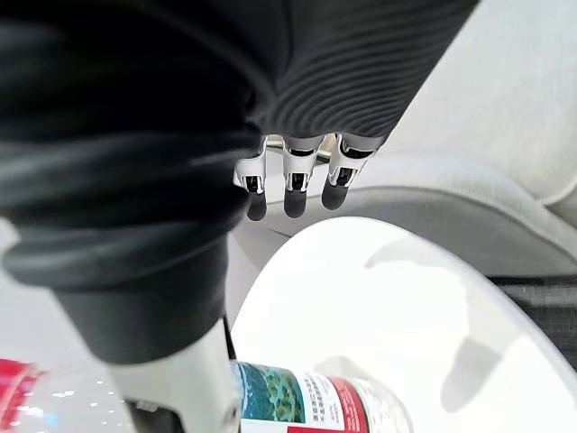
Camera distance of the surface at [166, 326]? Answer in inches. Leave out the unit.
2.4
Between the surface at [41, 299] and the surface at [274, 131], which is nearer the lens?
surface at [274, 131]
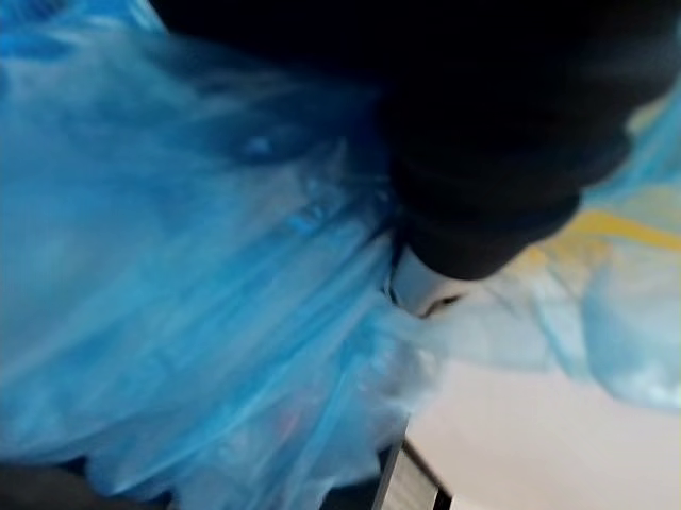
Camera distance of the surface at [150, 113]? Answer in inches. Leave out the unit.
3.5
